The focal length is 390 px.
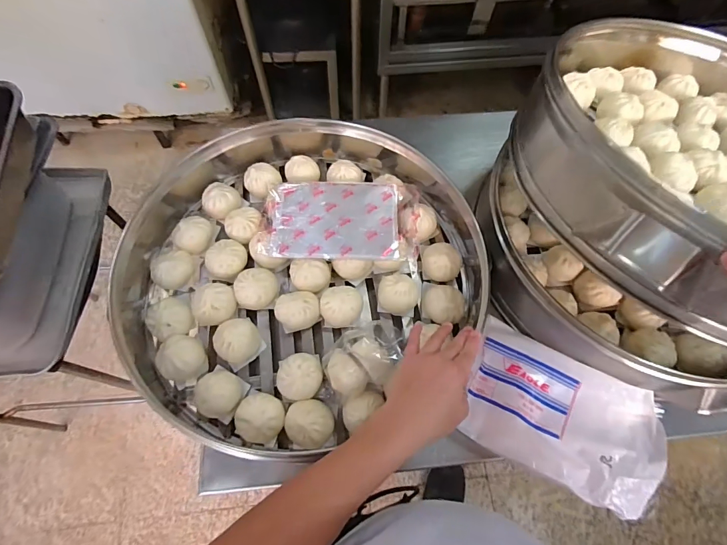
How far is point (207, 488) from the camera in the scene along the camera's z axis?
22.03 inches

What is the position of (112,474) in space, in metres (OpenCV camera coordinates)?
(-0.922, 0.740, 1.420)

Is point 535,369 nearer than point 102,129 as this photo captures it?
Yes

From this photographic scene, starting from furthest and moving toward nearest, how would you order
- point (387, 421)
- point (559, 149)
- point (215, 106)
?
1. point (215, 106)
2. point (559, 149)
3. point (387, 421)

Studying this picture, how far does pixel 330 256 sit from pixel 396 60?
125.9cm

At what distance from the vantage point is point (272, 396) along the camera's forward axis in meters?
0.573

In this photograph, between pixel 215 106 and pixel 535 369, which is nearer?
pixel 535 369

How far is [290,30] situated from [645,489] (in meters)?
1.721

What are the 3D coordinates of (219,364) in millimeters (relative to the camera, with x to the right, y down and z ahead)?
(-228, 146, 614)

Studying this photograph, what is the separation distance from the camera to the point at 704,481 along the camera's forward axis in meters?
1.382

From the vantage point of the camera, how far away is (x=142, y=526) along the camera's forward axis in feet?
4.368

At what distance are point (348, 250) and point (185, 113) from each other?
66.46 inches

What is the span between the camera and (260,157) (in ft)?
2.584

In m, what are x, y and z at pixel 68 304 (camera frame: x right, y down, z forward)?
(-0.575, 0.062, 0.755)

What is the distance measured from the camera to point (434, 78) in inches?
82.58

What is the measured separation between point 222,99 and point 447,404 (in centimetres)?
182.1

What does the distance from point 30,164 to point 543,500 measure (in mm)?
1663

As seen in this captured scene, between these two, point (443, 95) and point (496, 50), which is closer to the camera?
point (496, 50)

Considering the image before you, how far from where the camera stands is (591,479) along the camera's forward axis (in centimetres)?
54.3

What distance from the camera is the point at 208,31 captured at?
1.543 meters

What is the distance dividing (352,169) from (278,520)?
55.5 centimetres

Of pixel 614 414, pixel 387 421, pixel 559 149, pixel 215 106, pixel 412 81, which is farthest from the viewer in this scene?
pixel 412 81

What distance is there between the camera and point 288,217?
65.4 cm
